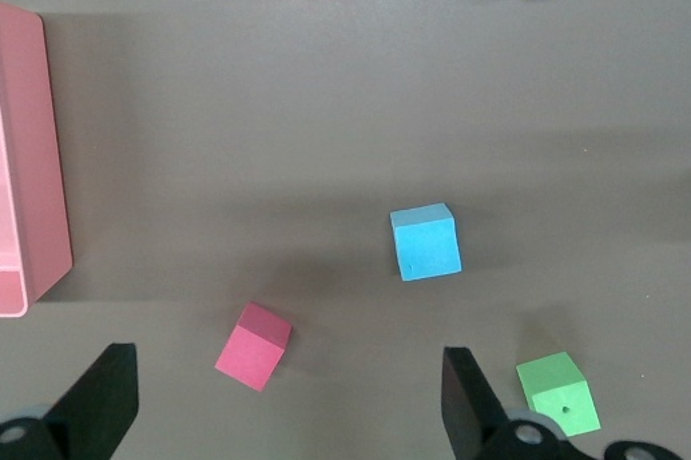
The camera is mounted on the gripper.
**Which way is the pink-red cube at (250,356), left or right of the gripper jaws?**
left

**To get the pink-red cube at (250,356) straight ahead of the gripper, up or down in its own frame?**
down

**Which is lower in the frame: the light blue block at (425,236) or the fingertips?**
The fingertips.

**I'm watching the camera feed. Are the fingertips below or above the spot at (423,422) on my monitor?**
Above.

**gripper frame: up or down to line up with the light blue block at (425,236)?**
down

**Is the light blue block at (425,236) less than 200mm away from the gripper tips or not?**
No.

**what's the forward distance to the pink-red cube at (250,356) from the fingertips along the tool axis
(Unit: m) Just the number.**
0.383

